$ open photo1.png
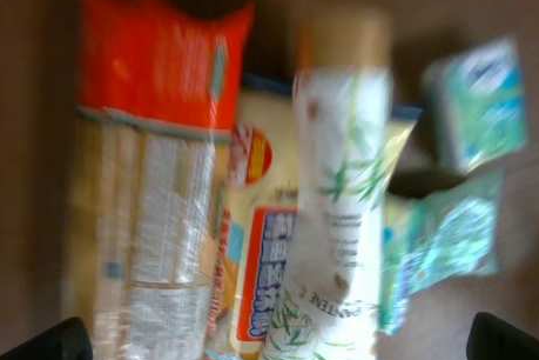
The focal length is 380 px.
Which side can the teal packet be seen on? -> right
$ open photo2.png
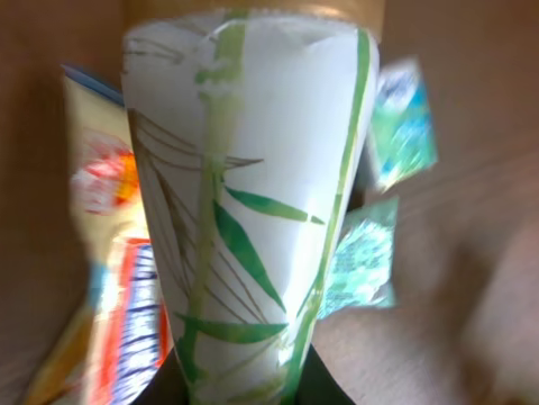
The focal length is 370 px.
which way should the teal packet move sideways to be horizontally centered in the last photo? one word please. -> left
